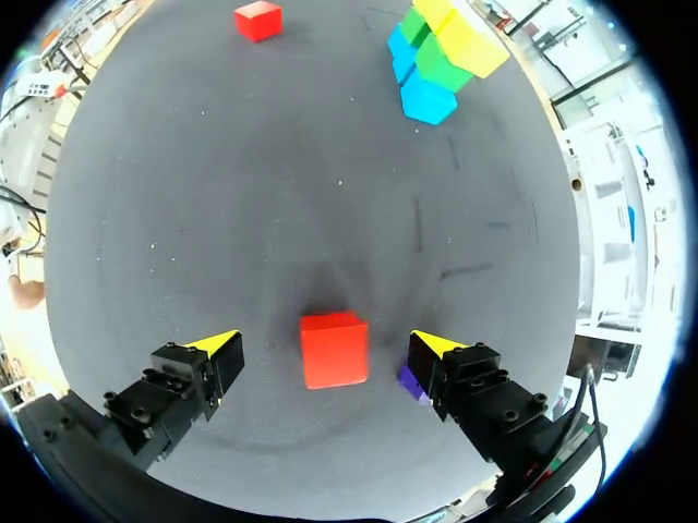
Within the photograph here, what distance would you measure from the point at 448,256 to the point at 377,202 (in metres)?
0.06

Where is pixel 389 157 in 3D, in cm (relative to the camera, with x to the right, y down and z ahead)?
(3.6, -6.3, 13.8)

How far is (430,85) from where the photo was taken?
0.11 meters

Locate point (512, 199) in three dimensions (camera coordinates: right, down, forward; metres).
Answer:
(0.163, -0.050, 0.161)

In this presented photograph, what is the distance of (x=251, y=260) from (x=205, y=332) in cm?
5.2

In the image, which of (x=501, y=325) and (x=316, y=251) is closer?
(x=316, y=251)

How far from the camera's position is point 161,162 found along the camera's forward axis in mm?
111

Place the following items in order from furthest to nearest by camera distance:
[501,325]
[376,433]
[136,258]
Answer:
[501,325] → [376,433] → [136,258]

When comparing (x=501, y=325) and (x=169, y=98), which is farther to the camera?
(x=501, y=325)

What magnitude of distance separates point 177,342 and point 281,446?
0.10 meters

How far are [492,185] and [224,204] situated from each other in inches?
7.98

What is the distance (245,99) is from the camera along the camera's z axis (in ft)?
0.40

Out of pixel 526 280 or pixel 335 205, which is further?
pixel 526 280

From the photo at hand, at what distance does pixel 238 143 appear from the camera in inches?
4.77

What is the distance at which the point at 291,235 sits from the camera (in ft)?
0.41

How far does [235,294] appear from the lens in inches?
4.67

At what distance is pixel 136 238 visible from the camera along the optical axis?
0.352ft

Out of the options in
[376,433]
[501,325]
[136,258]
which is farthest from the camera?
[501,325]

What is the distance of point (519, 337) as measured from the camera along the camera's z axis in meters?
0.16

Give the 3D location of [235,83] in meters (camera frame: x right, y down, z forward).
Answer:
(-0.072, -0.124, 0.121)

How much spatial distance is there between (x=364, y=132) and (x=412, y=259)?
8.9 centimetres

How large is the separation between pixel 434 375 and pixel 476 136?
0.630 ft

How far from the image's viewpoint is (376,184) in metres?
0.14
